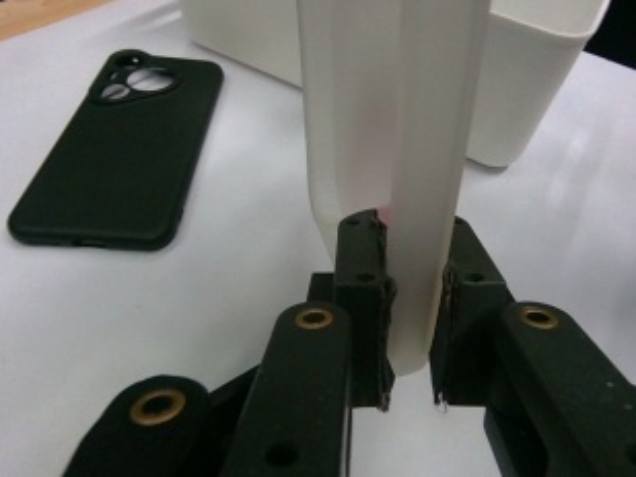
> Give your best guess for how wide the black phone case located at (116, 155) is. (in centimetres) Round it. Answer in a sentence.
My estimate is 8 cm.
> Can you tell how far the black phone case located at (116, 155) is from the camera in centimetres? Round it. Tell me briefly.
About 24 cm.
